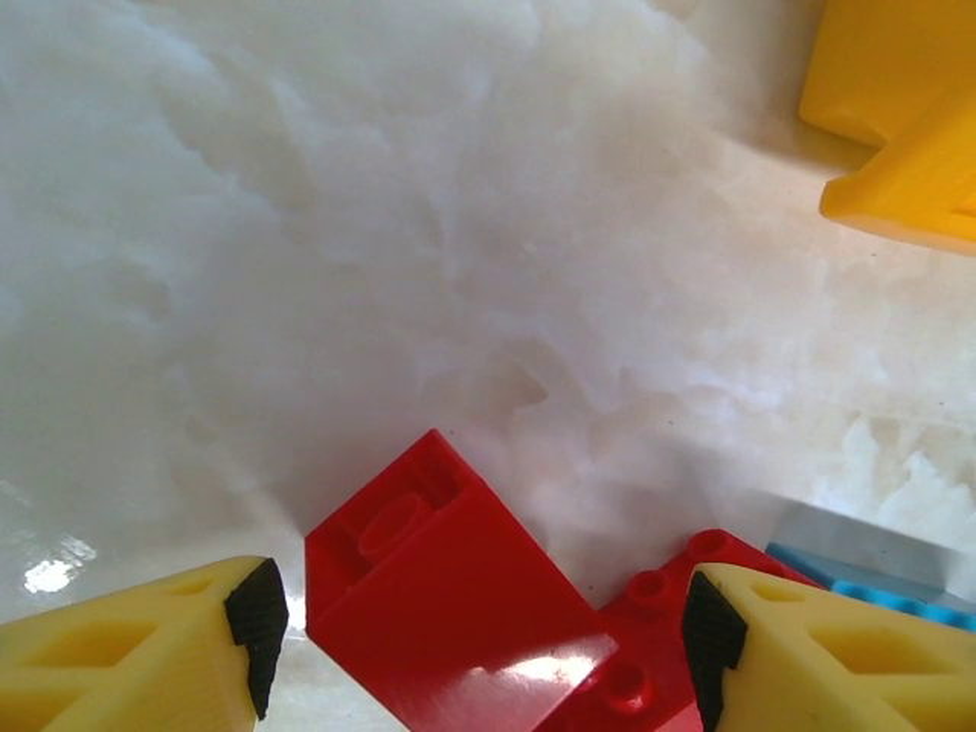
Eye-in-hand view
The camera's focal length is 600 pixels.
1. how far left-right is the loose red brick at (444,612) relative to the hand
Give it in metres.
Left 0.005 m
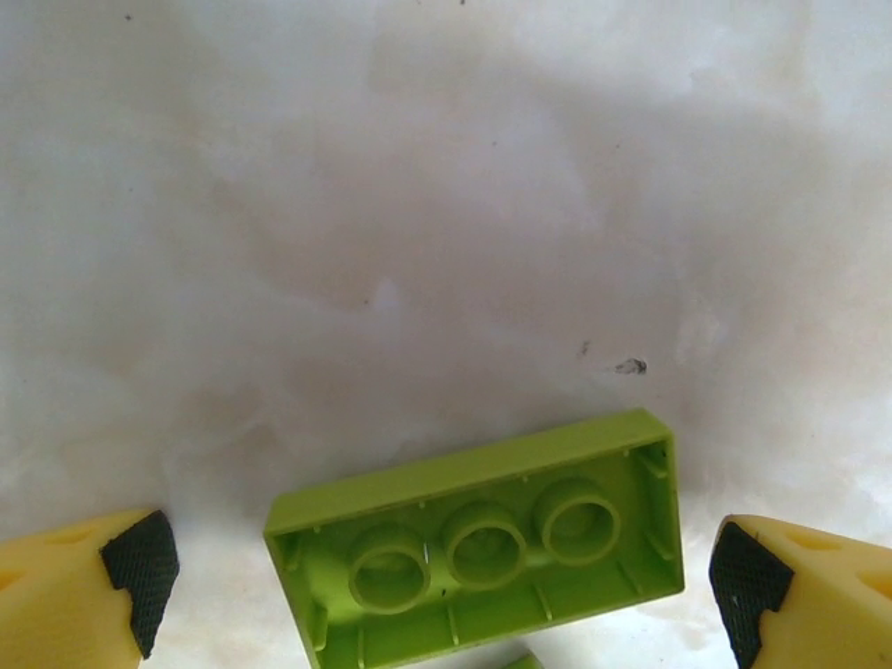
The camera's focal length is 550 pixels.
2. how far left-right is the lime green lego at (481,537) relative to the hand
Give it in metres.
Right 0.007 m
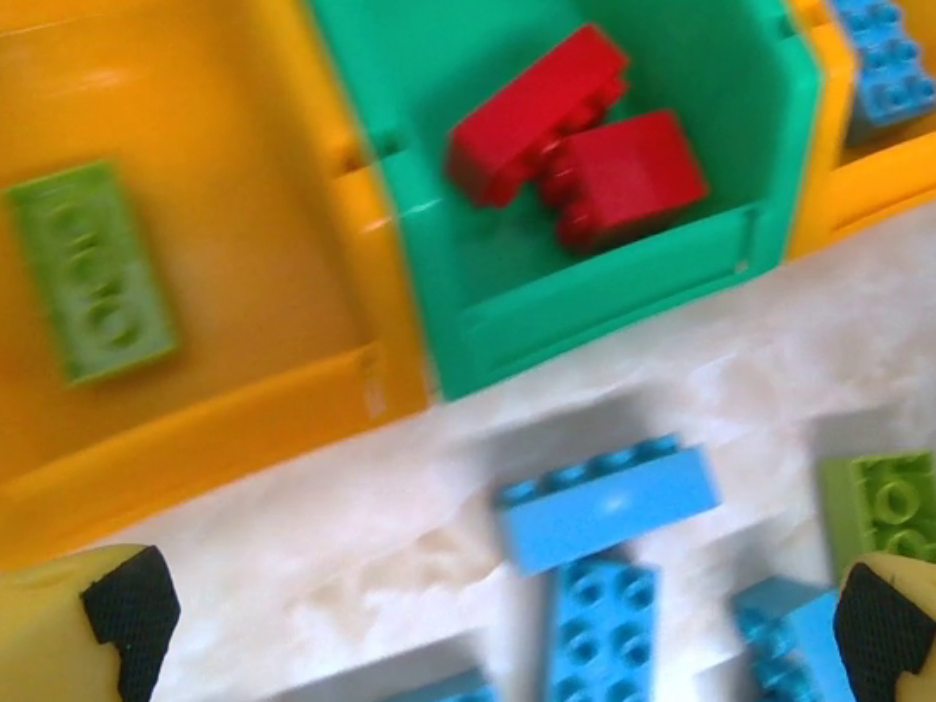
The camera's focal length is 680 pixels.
3. how far left-right is the green bin at (474,323) relative to the hand
Give it in metres.
Left 0.008 m
